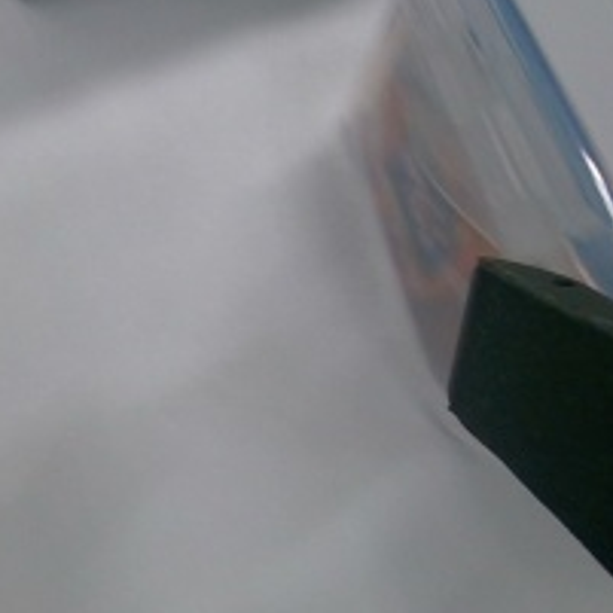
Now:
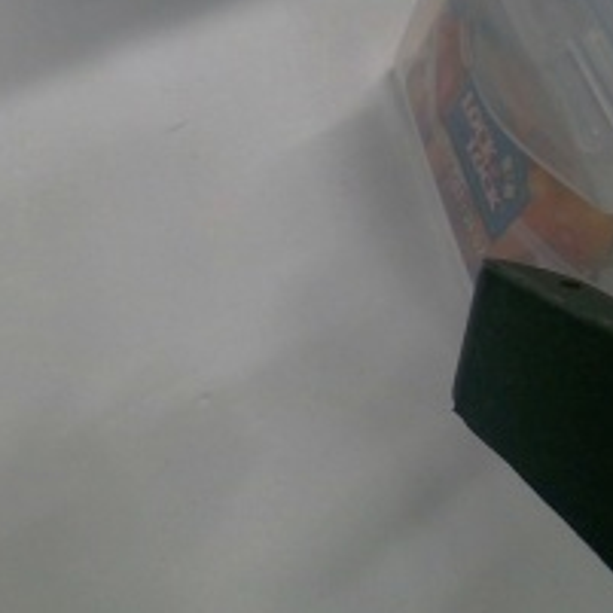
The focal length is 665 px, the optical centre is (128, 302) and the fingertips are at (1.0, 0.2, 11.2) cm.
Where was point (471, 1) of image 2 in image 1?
[410, 66]
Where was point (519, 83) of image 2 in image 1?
[445, 145]
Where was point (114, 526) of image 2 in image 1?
[104, 537]
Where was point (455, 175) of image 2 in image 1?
[398, 218]
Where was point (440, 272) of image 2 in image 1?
[385, 307]
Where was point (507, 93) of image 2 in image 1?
[437, 149]
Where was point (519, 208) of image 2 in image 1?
[448, 252]
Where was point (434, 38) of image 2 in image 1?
[382, 94]
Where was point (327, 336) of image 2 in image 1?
[288, 362]
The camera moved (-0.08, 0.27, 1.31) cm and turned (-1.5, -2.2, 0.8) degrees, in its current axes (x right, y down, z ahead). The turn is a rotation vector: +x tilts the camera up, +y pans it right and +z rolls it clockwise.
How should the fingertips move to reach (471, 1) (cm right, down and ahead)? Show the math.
In image 1: (410, 66)
Lens distortion: small
With the camera's turn undone = (410, 66) rotated by (1.5, 2.2, -0.8) degrees = (440, 38)
Parallax in y = 38 − 1 = 37 px
Pixels from centre = 38 − 302 = -264 px
Depth = (focal length × move down − pixels from centre × move ahead) / parallax = (665 × 0.27 − (-264) × 1.31) / 37 = (179.55 − (-345.84)) / 37 = 525.39 / 37 = 14.2 cm
Right of the camera = (x − centre x) × depth / focal length = (471 − 128) × 14.2 / 665 = 7.3 cm
Down from the camera = (y − centre y) × depth / focal length = (1 − 302) × 14.2 / 665 = -6.4 cm
Offset = (right, down, depth) − fingertips = (7.3, -6.4, 14.2) − (1.0, 0.2, 11.2) = (6.3, -6.6, 3.0) cm
Between the fingers? no
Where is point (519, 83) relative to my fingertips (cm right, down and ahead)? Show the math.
In image 1: (445, 145)
Lens distortion: small
With the camera's turn undone = (445, 145) rotated by (1.5, 2.2, -0.8) degrees = (477, 119)
Parallax in x = 477 − 519 = -42 px
Pixels from centre = 477 − 128 = 349 px
Depth = (focal length × move right − pixels from centre × move ahead) / parallax = (665 × (-0.08) − 349 × 1.31) / (-42) = (-53.2 − 457.19) / (-42) = -510.39 / (-42) = 12.2 cm
Right of the camera = (x − centre x) × depth / focal length = (519 − 128) × 12.2 / 665 = 7.2 cm
Down from the camera = (y − centre y) × depth / focal length = (83 − 302) × 12.2 / 665 = -4.0 cm
Offset = (right, down, depth) − fingertips = (7.2, -4.0, 12.2) − (1.0, 0.2, 11.2) = (6.2, -4.2, 1.0) cm
Between the fingers? no
